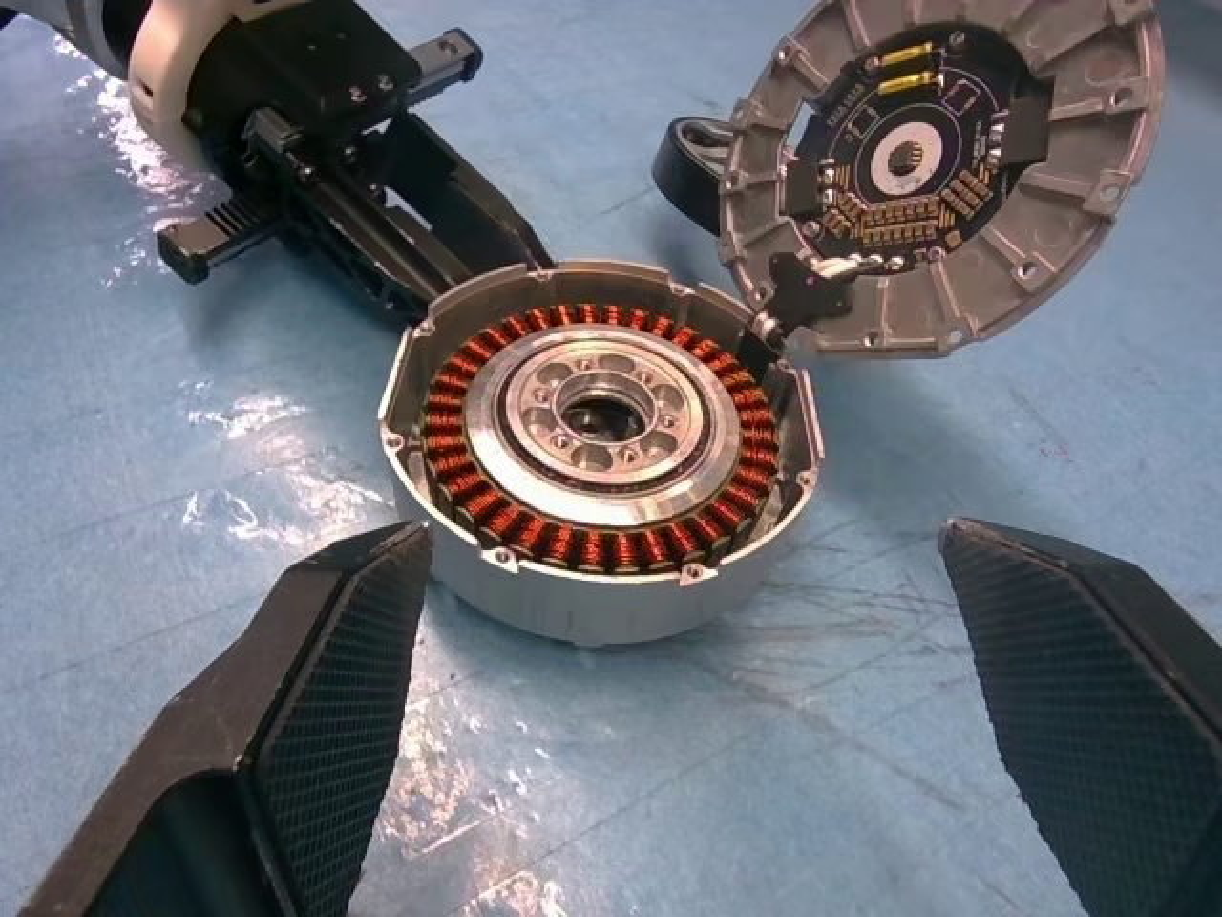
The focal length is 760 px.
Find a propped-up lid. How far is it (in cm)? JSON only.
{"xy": [957, 144], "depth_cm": 15.6}
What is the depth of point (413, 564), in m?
0.094
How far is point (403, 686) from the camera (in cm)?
9.1
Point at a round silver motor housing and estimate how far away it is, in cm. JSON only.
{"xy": [587, 610], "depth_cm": 13.8}
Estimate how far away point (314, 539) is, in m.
0.166
